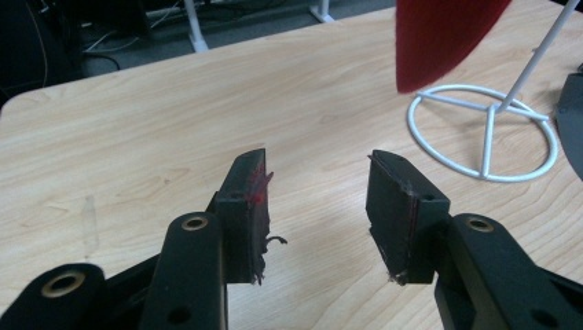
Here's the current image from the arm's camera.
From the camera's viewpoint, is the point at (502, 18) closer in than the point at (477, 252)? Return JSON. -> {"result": false}
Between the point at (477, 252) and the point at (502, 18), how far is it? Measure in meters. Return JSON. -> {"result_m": 0.553}
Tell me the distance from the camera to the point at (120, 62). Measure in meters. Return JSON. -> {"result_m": 1.505}
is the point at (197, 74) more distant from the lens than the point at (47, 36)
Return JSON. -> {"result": false}
